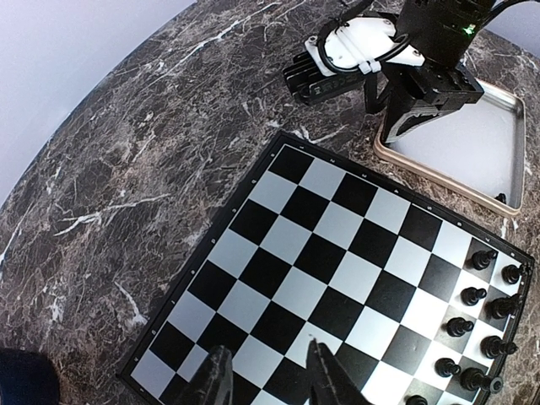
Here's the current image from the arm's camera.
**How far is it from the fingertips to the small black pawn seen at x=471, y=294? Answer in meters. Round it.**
Around 0.18 m, I'd say.

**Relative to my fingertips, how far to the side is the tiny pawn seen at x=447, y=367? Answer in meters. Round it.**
Just about 0.13 m to the right.

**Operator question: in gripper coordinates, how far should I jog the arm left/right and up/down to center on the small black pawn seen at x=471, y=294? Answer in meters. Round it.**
The alignment correction needed for the small black pawn seen at x=471, y=294 in the tool frame is 0.16 m to the right and 0.05 m down.

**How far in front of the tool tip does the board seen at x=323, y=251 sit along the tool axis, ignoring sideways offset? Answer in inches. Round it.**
The board seen at x=323, y=251: 5 in.

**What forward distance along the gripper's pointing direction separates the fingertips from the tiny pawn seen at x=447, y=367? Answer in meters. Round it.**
0.03 m from the fingertips.

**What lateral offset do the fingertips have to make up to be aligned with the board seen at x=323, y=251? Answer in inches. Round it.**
For the board seen at x=323, y=251: 2 in to the right.

